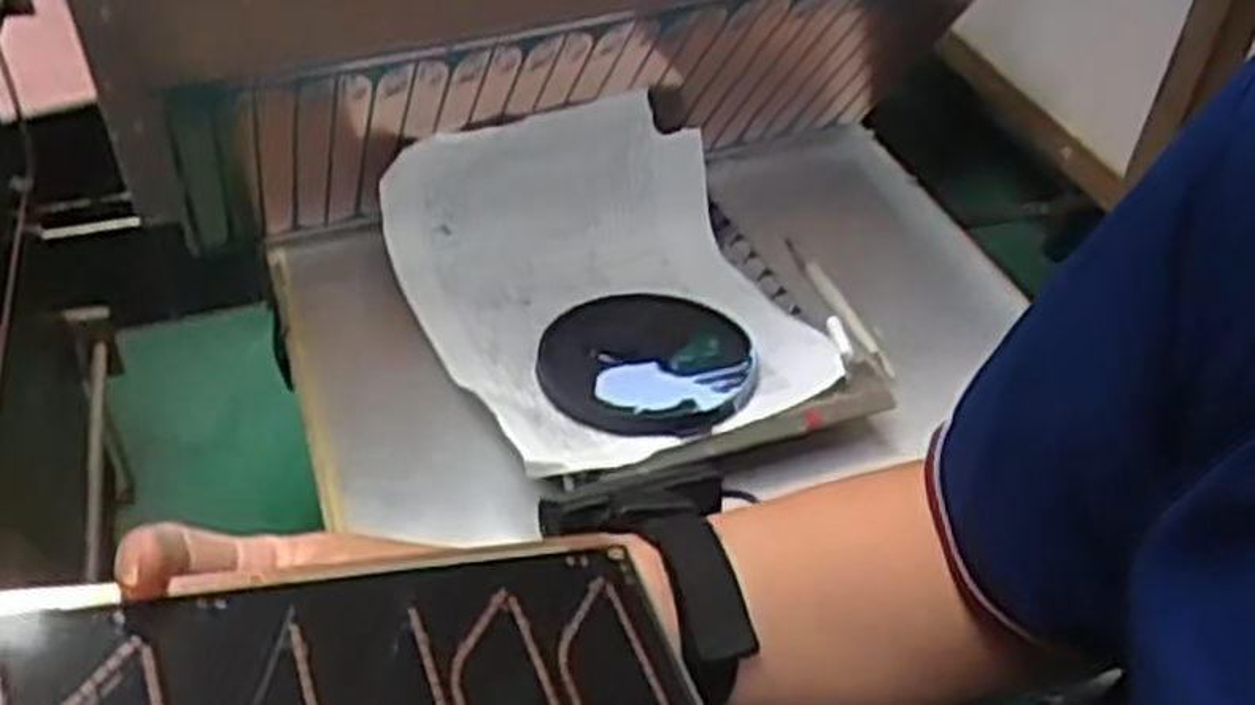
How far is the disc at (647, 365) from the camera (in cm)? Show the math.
Edges: (535, 366), (759, 366)
Real span ~ 12.8 cm
Span in pixels = 759 - 535 = 224 px
Focal length ~ 1190 px
Distance = focal length * real span / span in pixels = 1190 * 12.8 / 224 = 68.0 cm
